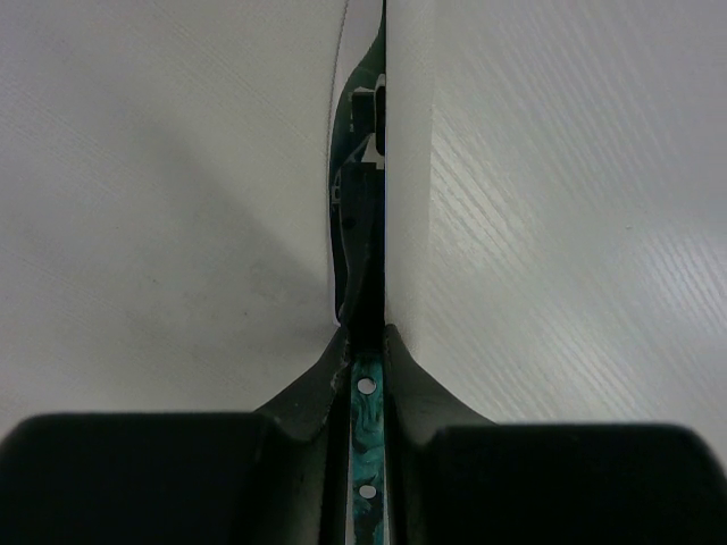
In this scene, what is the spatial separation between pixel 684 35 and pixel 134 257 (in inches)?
7.32

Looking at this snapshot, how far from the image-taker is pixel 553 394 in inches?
7.31

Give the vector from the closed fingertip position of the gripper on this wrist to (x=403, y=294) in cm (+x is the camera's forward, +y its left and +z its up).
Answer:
(0.4, -1.3, 1.2)

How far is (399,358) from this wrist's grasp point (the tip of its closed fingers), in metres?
0.039

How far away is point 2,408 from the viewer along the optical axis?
13.7 cm

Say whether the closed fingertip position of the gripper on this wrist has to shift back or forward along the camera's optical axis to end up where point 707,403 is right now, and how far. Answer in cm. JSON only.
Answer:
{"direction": "forward", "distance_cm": 6.0}

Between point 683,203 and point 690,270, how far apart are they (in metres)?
0.030

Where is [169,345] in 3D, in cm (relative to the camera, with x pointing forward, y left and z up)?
(14.2, 6.4, -2.3)

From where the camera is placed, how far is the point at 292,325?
0.483ft

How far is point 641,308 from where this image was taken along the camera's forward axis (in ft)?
0.589

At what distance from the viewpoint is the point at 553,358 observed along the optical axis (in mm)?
178

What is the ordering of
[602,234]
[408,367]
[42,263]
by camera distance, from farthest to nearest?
1. [602,234]
2. [42,263]
3. [408,367]

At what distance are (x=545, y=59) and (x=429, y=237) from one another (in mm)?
65

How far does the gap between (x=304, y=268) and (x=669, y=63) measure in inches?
5.40

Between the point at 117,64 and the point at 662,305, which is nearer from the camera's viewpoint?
the point at 117,64

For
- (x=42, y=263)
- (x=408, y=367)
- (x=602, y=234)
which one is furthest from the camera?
(x=602, y=234)

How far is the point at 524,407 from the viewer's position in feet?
0.605

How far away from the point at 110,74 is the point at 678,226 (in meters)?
0.196

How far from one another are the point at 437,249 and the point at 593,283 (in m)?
0.067

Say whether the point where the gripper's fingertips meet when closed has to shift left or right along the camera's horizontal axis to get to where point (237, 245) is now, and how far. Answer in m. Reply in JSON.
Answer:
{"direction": "left", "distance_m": 0.038}

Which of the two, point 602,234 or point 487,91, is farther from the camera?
point 602,234

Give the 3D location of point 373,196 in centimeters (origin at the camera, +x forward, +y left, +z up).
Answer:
(13.7, -0.1, 2.4)

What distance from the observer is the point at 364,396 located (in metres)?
0.149

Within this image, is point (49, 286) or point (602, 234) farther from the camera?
point (602, 234)

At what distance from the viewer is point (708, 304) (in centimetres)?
18.7

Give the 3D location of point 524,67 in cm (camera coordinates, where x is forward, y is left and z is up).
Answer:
(13.5, -4.7, 6.3)

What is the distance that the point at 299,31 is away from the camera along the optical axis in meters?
0.118
